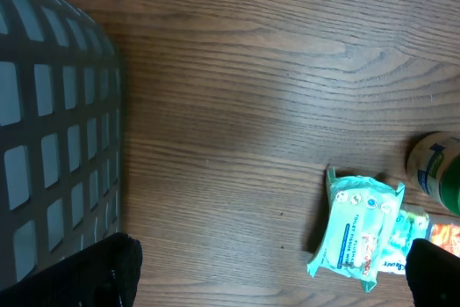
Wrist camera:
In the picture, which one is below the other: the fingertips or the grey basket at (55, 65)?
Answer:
the fingertips
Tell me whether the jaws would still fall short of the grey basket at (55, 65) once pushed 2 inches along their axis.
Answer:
yes
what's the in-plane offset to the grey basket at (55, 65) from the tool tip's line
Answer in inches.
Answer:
left 4.3, up 1.9
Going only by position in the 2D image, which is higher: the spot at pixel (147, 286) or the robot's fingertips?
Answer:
the robot's fingertips
